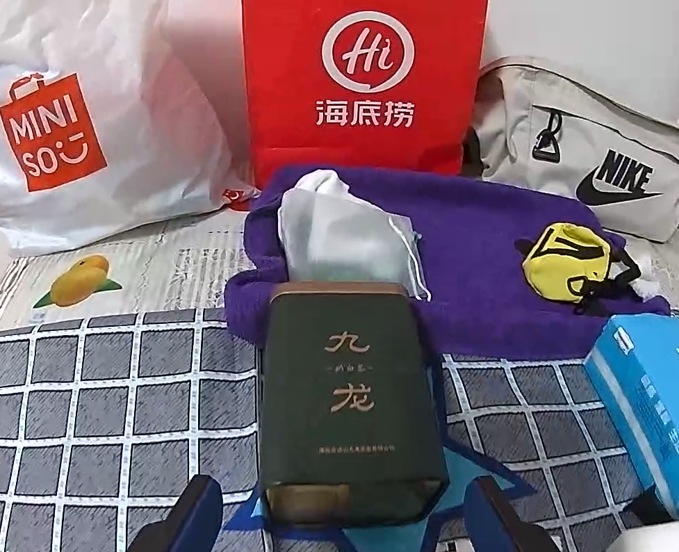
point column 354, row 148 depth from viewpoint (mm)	432
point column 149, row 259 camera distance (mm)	358
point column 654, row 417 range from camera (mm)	203
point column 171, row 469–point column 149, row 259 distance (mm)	209
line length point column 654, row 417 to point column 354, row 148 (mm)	361
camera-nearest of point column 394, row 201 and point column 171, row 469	point column 171, row 469
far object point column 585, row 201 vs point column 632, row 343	point column 585, row 201
